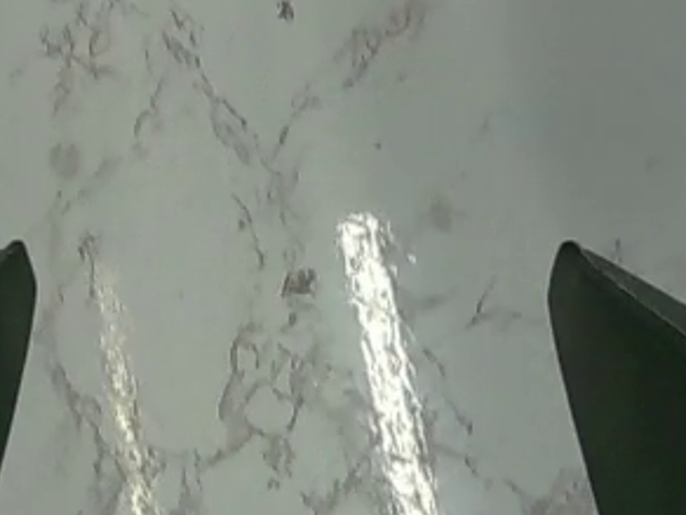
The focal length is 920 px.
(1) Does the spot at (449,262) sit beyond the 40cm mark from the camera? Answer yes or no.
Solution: no
